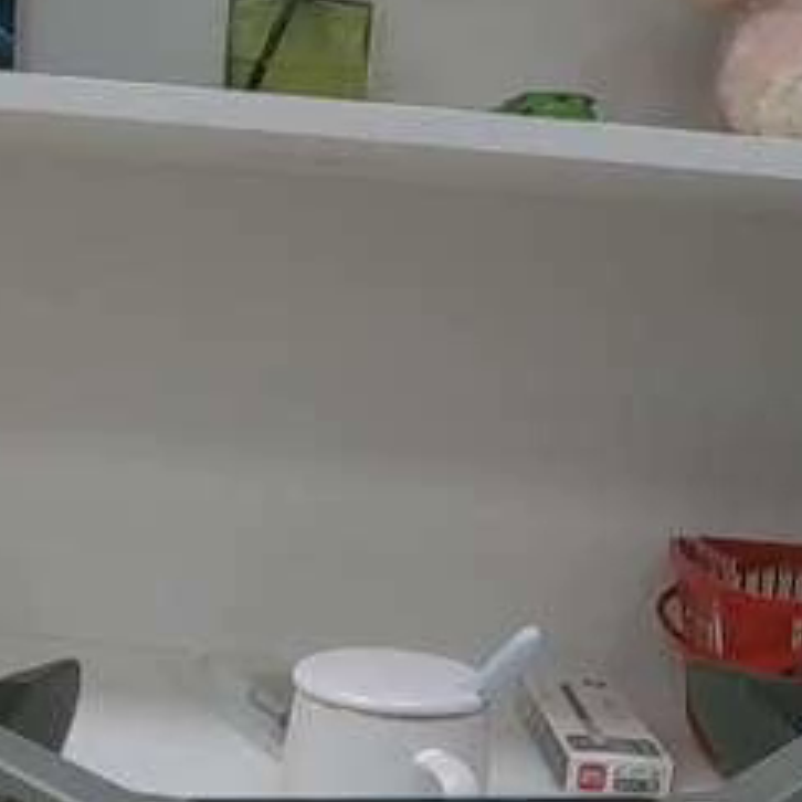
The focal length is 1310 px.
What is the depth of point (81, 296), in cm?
85.5
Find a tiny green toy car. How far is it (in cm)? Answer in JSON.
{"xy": [548, 107], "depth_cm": 60.8}
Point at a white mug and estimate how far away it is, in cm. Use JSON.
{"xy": [382, 717], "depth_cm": 50.9}
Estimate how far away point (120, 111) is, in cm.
61.2
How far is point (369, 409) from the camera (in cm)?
85.2
